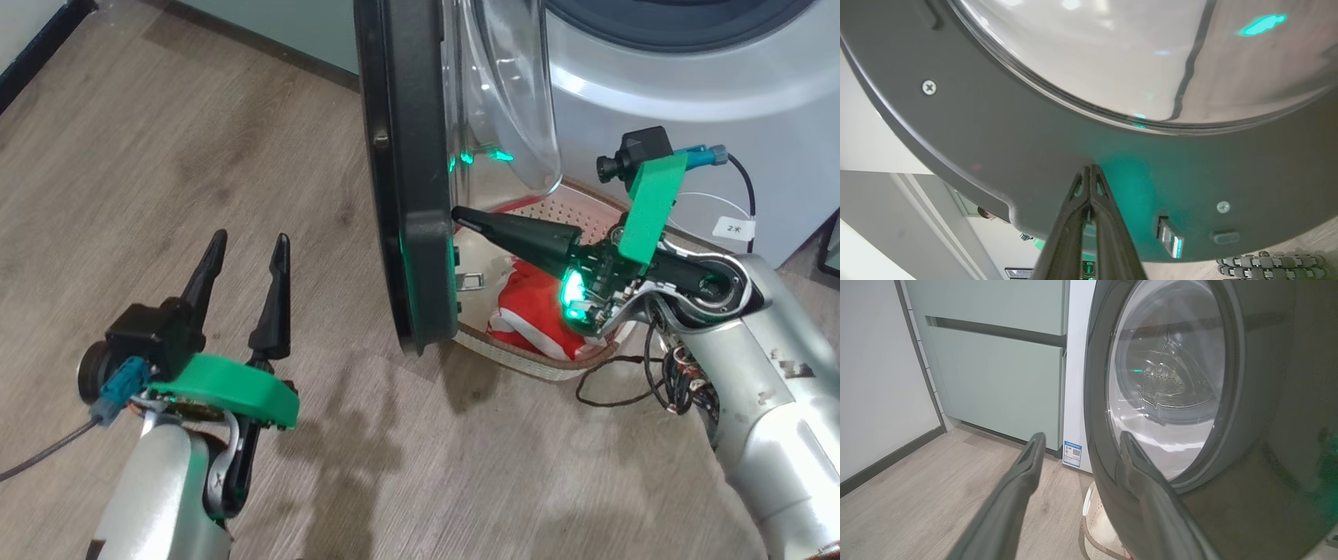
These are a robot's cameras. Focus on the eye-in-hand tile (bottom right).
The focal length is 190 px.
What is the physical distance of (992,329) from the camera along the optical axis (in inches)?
22.65

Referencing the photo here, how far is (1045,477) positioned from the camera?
2.448ft

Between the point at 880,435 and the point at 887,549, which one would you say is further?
the point at 880,435

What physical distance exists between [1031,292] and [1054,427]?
0.410 m

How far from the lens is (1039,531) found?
0.572 m

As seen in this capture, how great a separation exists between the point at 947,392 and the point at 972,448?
0.267m

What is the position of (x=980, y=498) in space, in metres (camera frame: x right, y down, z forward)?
(-0.375, 0.290, 0.663)

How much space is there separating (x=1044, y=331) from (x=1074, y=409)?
9.50 inches

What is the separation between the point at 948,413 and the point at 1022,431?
414 mm

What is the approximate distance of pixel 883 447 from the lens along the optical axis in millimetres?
695

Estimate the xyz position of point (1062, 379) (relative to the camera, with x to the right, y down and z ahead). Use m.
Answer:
(-0.075, -0.107, 0.573)

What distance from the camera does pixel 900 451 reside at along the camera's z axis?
2.473 feet

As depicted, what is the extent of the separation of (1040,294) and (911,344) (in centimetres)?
57.8

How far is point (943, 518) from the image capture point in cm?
58.8

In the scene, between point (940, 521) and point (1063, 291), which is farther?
point (940, 521)

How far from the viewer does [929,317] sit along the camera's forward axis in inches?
25.08

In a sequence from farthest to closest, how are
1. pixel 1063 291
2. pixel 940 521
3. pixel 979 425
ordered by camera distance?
pixel 979 425
pixel 940 521
pixel 1063 291

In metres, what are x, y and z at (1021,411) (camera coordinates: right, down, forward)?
(-0.238, -0.013, 0.700)

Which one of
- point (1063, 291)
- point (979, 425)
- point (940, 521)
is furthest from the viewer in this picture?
point (979, 425)

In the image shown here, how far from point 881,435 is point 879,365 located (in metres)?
0.260

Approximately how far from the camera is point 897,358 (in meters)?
0.657

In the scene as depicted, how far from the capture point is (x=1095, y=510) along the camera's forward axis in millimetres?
597
